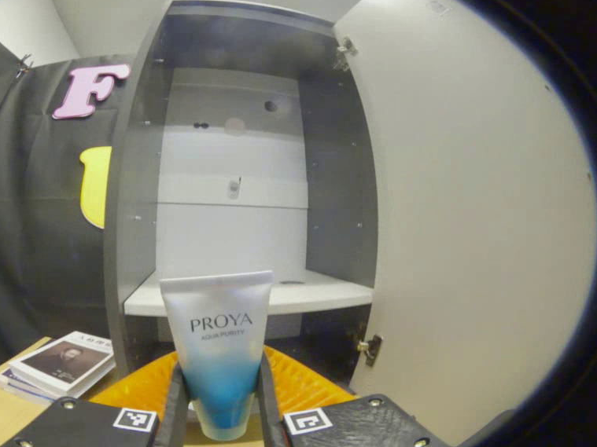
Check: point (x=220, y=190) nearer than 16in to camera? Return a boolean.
false
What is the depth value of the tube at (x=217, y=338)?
roughly 3.9in
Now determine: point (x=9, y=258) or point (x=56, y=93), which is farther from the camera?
point (x=56, y=93)
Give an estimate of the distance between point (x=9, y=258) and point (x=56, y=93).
roughly 31.7in
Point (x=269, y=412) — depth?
roughly 2.8in
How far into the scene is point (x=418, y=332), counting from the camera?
roughly 11.0in
